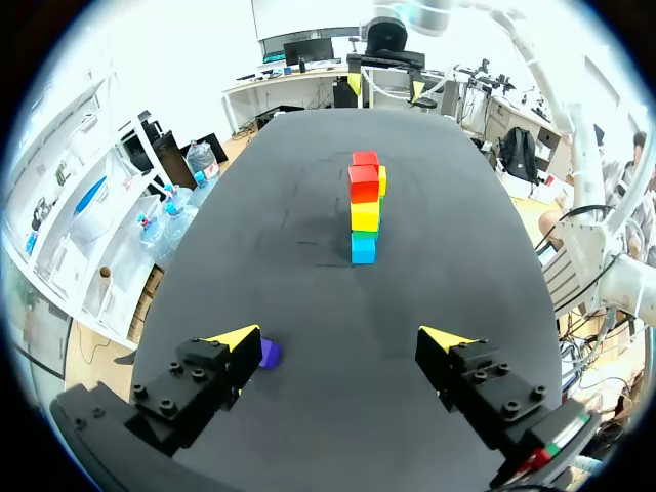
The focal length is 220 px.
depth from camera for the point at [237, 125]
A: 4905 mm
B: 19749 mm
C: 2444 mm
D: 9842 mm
C
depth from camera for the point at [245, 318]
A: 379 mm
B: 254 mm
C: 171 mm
B
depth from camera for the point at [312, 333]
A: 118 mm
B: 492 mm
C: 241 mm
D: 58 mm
C
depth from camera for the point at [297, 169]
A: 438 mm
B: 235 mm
A
